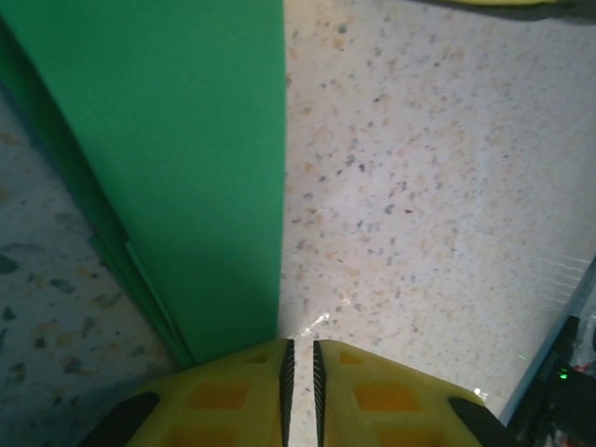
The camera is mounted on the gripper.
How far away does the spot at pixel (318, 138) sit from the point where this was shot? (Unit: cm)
about 8.8 centimeters
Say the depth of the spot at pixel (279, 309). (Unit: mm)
about 92 millimeters
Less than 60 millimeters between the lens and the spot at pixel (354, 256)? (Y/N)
N
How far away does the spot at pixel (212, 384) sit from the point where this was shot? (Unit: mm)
about 68 millimeters
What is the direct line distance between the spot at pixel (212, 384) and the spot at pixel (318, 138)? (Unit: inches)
about 2.3 inches
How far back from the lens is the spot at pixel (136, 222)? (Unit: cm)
about 6.2 centimeters
